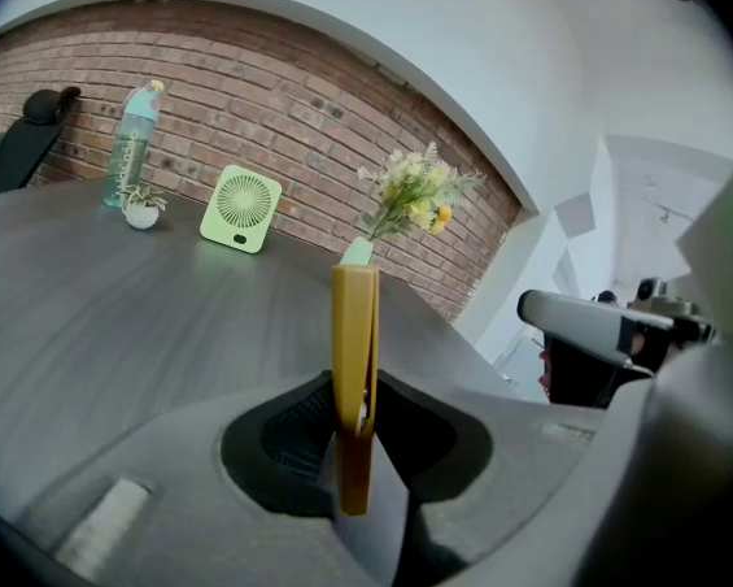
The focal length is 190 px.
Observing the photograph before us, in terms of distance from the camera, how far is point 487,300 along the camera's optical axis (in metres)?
1.019

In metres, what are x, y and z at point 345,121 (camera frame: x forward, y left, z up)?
(0.498, 0.064, 0.559)

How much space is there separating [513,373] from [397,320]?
160.6 centimetres

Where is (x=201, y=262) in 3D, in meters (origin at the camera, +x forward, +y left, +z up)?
(0.253, 0.264, 0.044)

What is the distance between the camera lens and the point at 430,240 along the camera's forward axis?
2.713 feet

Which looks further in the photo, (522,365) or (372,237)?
(522,365)

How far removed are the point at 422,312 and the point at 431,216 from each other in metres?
0.325

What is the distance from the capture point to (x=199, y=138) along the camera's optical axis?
372 millimetres

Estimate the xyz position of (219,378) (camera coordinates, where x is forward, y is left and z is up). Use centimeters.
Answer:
(14.1, 12.7, -7.7)

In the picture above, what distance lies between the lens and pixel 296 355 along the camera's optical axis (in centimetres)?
21.6

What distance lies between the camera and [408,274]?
0.875 metres

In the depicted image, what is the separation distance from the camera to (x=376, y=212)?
1.204ft

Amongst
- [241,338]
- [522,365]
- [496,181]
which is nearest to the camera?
[241,338]

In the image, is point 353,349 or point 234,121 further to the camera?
point 234,121

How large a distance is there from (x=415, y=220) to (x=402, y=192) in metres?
0.059

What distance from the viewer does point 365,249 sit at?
39.8cm

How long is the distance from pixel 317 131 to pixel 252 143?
20.9cm

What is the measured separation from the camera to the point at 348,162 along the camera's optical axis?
57.1 cm

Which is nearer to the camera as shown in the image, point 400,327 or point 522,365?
point 400,327

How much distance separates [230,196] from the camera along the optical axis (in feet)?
1.042

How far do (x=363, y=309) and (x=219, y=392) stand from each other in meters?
0.149

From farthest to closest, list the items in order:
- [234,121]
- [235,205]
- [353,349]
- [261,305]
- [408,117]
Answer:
[408,117]
[234,121]
[235,205]
[261,305]
[353,349]

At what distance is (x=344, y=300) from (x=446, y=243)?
90.3cm
